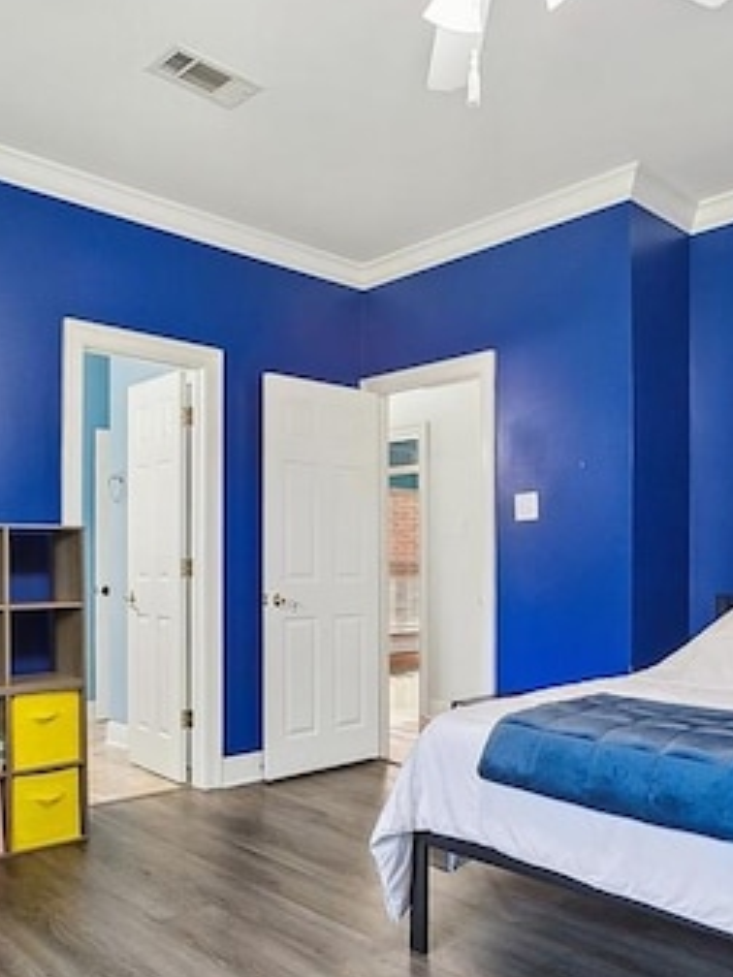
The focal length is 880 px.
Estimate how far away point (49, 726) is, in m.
3.459
